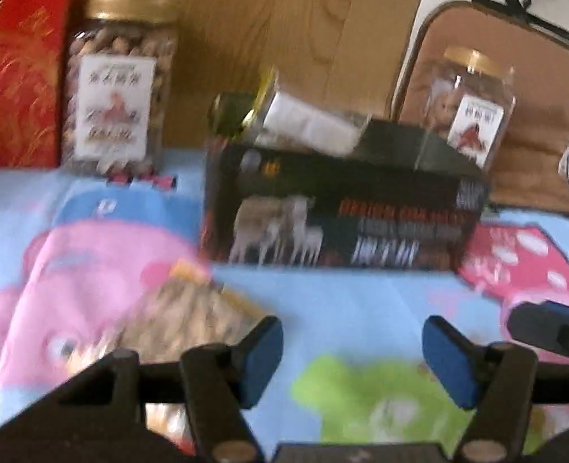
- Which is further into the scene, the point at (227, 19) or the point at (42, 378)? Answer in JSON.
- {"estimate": "point at (227, 19)"}
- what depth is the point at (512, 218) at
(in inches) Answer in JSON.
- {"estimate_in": 16.9}
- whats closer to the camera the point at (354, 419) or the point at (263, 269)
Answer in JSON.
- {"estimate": "point at (354, 419)"}
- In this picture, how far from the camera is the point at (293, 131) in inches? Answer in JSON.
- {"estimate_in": 12.7}
